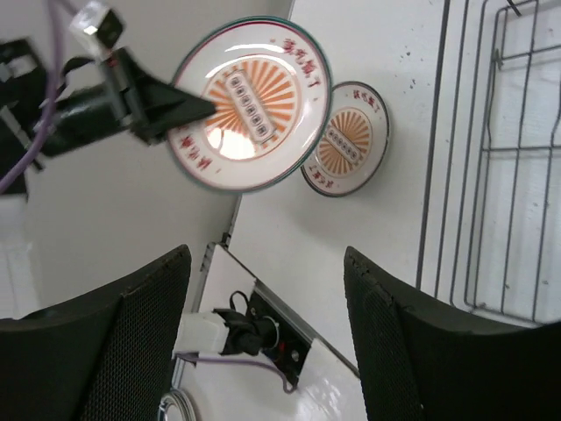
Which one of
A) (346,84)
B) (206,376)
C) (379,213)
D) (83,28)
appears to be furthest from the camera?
(206,376)

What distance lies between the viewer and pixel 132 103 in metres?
0.36

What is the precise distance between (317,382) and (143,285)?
611 mm

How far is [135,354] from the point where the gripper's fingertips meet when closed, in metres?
0.07

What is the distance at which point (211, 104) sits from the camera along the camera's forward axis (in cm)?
38.6

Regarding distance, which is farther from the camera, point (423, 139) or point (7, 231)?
point (423, 139)

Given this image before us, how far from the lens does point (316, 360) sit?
0.63 metres

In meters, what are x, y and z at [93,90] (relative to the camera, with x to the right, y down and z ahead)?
(-0.204, -0.136, 0.370)

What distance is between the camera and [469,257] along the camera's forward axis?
44.4 centimetres

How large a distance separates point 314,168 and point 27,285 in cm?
47.3

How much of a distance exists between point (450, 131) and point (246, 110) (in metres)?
0.29

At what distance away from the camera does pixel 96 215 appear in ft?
2.41

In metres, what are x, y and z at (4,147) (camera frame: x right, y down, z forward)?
(-0.276, -0.068, 0.340)

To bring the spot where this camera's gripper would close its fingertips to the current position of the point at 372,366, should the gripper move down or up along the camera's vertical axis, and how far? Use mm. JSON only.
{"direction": "down", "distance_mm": 29}

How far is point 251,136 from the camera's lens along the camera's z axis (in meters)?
0.37

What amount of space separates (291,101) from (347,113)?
0.27 meters

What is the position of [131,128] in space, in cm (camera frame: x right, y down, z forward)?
(-16.1, -9.4, 36.9)

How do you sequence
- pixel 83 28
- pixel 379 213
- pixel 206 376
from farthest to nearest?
1. pixel 206 376
2. pixel 379 213
3. pixel 83 28

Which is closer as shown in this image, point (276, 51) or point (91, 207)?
point (276, 51)

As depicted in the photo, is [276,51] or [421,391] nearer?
[421,391]

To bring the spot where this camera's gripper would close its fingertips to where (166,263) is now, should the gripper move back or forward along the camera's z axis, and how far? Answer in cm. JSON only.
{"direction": "back", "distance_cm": 3.0}

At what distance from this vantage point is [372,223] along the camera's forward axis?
559 mm

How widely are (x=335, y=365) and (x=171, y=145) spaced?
455mm

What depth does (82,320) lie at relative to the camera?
0.07 m

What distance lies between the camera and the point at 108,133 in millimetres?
389

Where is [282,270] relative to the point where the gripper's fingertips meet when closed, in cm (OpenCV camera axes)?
(1.0, 9.8, 57.1)

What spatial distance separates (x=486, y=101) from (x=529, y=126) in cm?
6.3
